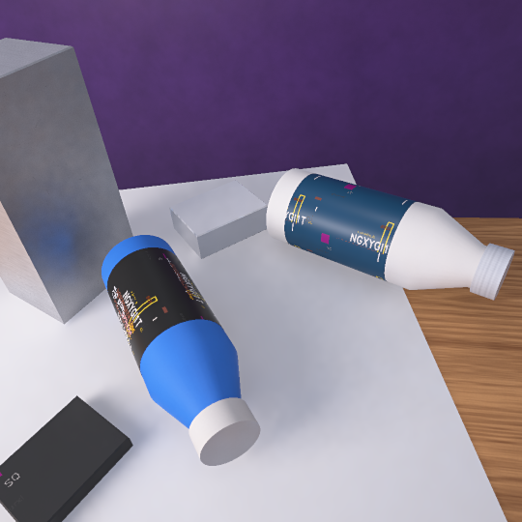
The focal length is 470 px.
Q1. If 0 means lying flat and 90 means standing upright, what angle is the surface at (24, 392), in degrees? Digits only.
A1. 0

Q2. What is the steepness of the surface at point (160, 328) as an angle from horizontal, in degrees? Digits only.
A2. 17

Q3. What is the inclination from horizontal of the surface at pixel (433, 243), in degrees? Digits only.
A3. 44

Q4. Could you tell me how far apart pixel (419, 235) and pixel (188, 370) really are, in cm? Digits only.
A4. 15

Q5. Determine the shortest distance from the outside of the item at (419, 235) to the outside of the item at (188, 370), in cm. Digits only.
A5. 7

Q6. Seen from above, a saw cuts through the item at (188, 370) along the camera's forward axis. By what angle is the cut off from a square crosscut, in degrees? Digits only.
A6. 61

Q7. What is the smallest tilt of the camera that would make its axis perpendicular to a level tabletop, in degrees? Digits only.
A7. 49

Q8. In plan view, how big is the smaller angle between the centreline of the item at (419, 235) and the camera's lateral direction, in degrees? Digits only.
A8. 35

